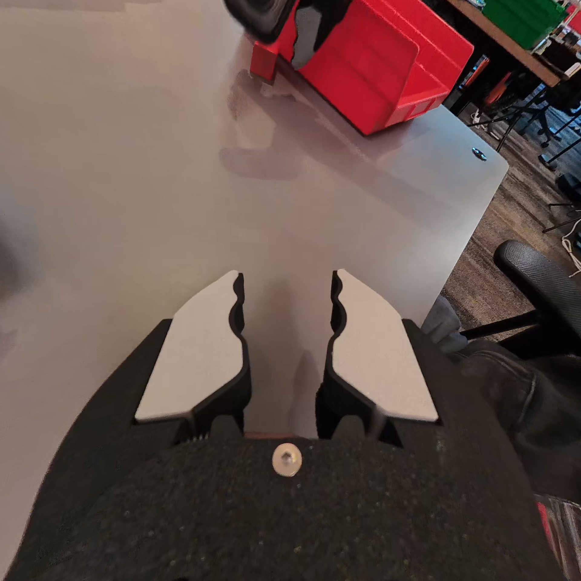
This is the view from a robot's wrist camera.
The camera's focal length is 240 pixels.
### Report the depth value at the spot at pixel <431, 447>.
5.4 centimetres

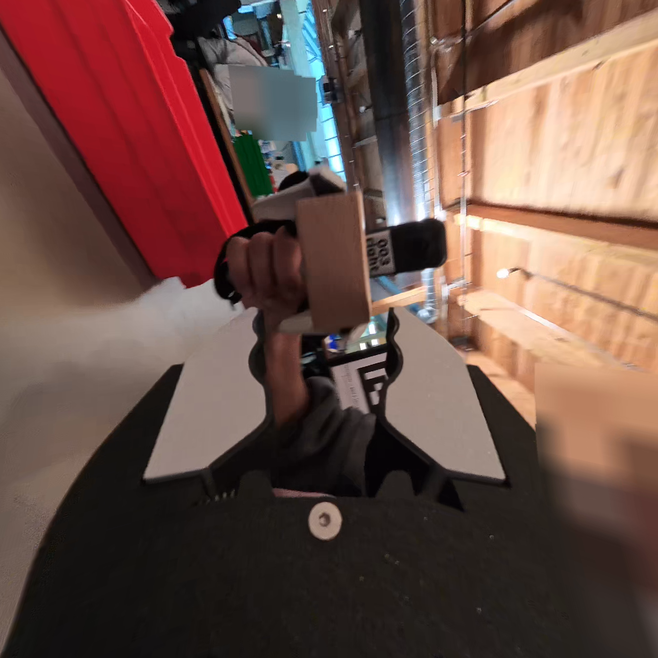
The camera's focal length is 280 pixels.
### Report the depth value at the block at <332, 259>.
12.3 centimetres

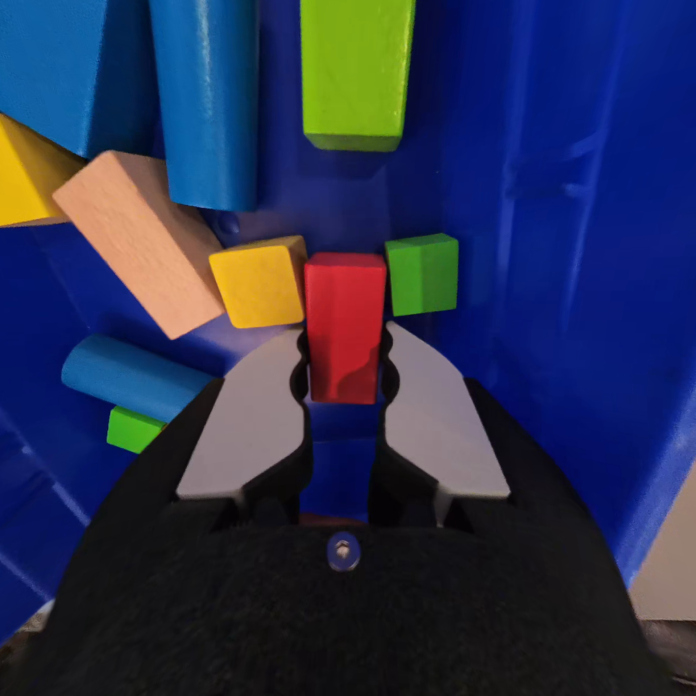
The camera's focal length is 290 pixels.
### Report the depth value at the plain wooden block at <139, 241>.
10.4 centimetres

